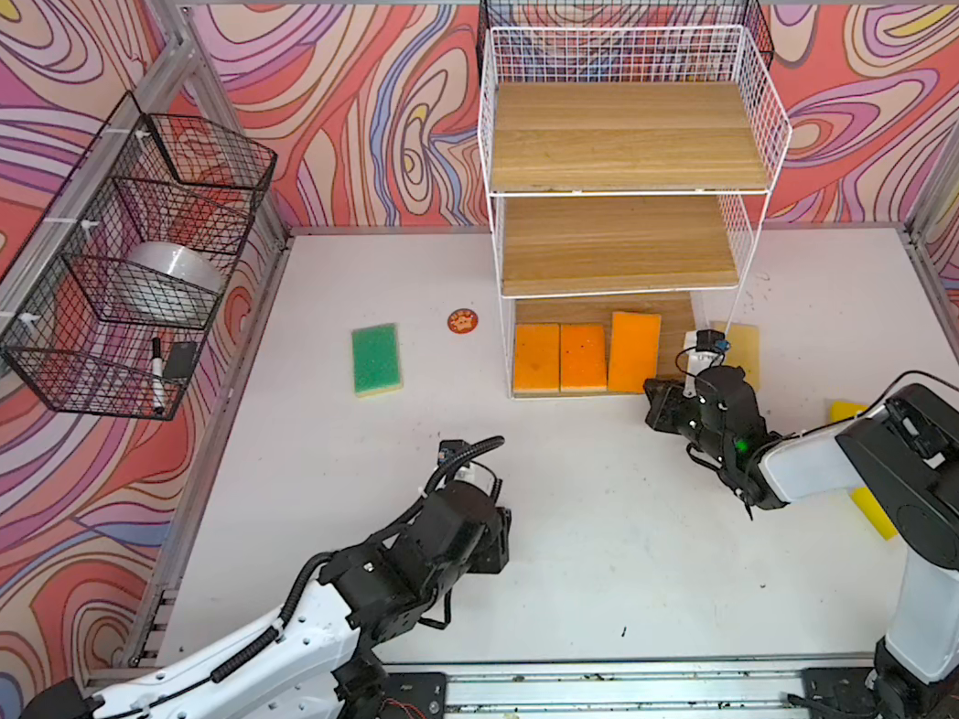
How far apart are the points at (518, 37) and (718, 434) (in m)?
0.643
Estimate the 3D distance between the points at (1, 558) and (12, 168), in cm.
38.4
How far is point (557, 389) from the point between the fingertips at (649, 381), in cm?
13.5
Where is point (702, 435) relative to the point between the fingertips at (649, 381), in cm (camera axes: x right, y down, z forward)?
4.8, 4.7, -14.9
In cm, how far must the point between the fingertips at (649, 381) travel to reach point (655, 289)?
20.1
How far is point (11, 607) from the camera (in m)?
0.661
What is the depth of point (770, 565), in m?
0.871
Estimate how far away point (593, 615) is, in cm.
82.8
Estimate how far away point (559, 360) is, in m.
1.014
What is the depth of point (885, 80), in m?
1.063
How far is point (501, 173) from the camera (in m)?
0.714
